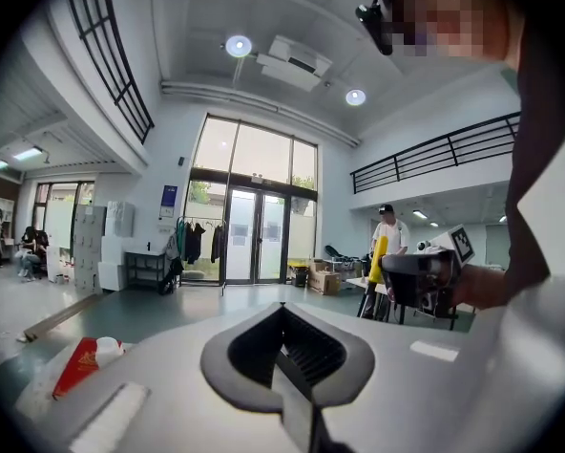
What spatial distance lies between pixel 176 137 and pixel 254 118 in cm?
207.7

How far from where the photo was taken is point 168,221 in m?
2.460

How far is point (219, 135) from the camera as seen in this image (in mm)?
3244

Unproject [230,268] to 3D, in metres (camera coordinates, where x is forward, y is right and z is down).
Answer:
(3.212, -1.231, 0.981)

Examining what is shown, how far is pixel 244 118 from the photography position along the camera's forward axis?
3383 mm

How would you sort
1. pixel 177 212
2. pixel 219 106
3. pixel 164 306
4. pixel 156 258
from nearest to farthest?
pixel 164 306, pixel 156 258, pixel 177 212, pixel 219 106

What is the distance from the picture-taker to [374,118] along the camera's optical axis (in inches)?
141.24

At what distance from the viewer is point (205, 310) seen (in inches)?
74.35

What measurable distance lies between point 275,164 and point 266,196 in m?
0.977

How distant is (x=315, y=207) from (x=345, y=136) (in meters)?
2.634

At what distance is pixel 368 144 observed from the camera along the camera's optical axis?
12.981 ft

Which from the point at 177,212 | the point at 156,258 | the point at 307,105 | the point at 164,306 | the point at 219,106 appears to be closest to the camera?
the point at 164,306

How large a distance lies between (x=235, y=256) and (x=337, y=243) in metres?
2.867

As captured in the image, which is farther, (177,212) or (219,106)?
(219,106)

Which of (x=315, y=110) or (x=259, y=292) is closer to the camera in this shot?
(x=259, y=292)

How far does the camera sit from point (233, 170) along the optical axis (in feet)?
11.043

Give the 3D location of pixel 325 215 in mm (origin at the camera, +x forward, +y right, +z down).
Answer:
(4017, 1238, -318)

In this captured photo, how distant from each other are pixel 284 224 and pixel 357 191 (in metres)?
2.670

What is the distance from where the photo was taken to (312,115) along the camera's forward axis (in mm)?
3888

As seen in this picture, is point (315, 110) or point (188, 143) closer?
point (188, 143)

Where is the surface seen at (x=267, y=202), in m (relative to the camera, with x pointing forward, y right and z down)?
(3.687, -0.382, -0.632)

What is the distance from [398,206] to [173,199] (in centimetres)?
581.8

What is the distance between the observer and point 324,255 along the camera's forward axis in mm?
3879
